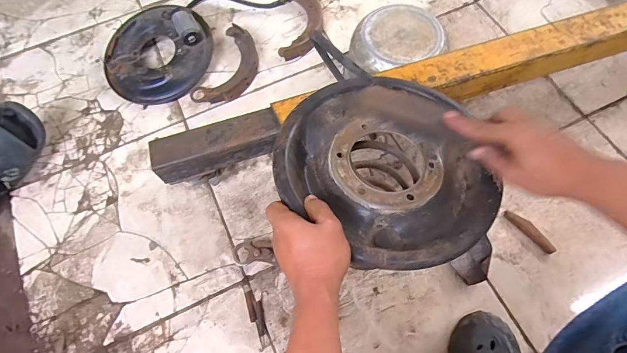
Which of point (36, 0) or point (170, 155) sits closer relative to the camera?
point (170, 155)

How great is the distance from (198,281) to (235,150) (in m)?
0.27

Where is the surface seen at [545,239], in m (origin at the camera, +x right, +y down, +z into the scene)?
(0.441, 0.120, 0.710)

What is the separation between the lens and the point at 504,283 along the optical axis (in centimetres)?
68.7

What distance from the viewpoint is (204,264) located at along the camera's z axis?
2.377 feet

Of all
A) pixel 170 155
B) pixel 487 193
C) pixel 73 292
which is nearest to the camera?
pixel 487 193

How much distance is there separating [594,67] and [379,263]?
83.3 cm

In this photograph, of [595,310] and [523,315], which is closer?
[595,310]

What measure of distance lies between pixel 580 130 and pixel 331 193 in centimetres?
67.9

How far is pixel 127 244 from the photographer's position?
747mm

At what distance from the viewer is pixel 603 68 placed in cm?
86.6

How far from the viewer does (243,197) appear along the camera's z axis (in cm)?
77.9

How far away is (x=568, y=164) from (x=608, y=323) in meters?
0.22

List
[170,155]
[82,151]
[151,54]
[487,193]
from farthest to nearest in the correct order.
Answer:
[151,54], [82,151], [170,155], [487,193]

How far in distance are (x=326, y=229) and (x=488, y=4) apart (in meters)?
0.89

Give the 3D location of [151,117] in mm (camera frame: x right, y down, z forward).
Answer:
(-373, -137, 864)

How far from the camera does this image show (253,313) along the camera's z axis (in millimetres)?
683

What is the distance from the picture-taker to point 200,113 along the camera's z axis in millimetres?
863

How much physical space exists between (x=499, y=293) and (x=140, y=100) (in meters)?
0.85

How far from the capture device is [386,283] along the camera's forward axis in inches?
27.43

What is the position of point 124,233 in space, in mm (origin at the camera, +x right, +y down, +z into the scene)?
(-384, 116, 759)

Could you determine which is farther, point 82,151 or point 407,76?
point 82,151

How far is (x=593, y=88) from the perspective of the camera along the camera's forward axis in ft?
2.77
